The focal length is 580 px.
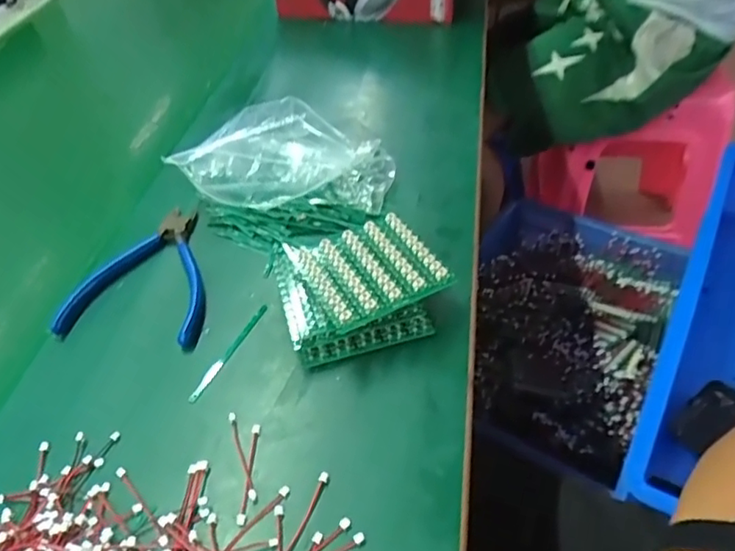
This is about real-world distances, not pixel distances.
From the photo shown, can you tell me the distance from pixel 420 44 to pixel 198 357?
545mm

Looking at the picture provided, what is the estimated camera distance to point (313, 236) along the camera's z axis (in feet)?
1.527

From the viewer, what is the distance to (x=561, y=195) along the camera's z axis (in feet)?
4.490

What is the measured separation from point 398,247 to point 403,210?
81 millimetres

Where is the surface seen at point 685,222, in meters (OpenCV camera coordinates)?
(0.664, -0.110, 1.210)

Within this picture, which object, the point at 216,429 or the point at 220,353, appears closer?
the point at 216,429

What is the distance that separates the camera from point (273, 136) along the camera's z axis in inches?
20.17

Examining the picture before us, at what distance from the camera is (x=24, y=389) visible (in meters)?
0.389

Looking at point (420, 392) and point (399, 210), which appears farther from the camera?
point (399, 210)

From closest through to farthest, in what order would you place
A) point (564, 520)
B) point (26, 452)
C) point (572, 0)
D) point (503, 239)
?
point (26, 452) → point (564, 520) → point (503, 239) → point (572, 0)

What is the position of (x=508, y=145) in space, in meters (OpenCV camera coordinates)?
(0.278, -0.257, 1.140)

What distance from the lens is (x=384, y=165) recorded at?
1.665ft

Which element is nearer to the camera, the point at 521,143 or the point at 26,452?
the point at 26,452

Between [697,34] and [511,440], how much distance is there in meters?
0.857

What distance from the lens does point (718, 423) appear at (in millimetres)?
742

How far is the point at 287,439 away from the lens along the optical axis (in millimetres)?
346

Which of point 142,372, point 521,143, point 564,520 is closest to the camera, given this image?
point 142,372

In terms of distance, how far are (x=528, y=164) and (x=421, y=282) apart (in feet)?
3.104

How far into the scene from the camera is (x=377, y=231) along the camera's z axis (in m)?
0.416

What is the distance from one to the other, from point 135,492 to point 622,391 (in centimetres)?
73.4

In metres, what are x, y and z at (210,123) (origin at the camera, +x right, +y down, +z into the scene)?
(-0.190, -0.184, 0.702)

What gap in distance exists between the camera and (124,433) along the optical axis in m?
0.356

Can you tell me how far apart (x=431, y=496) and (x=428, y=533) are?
20 mm
